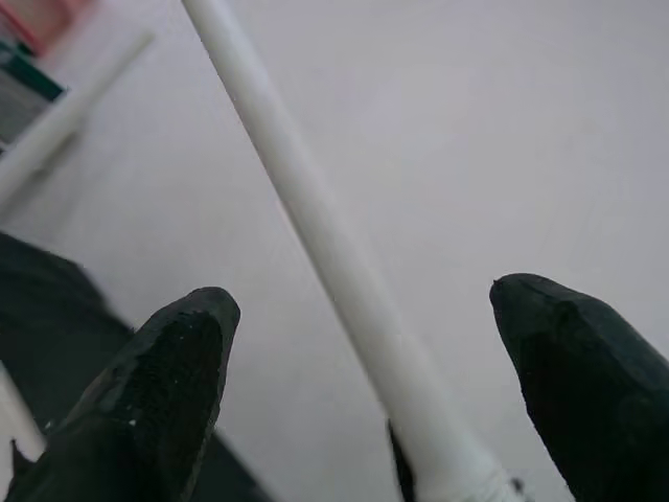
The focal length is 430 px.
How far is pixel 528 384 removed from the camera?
8.3 cm

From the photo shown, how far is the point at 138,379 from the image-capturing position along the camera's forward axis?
0.06 metres

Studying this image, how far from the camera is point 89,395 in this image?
60 mm

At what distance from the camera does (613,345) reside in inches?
2.58

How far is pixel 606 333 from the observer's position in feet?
0.22

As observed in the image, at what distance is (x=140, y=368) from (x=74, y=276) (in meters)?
0.93

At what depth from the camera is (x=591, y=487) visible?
0.07 meters

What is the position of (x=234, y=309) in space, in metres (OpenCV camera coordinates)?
(-0.025, 0.014, 0.101)

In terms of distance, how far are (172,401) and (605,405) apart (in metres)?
0.07

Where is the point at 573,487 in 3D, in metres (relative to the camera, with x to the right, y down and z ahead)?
(0.040, 0.040, 0.072)

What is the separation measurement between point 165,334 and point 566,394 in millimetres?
69

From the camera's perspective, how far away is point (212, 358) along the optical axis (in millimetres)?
82

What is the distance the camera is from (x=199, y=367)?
7.7cm

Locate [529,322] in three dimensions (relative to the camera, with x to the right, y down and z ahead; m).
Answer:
(0.038, 0.014, 0.083)

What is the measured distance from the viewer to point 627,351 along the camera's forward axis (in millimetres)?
64

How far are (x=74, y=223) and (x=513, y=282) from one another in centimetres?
106.7
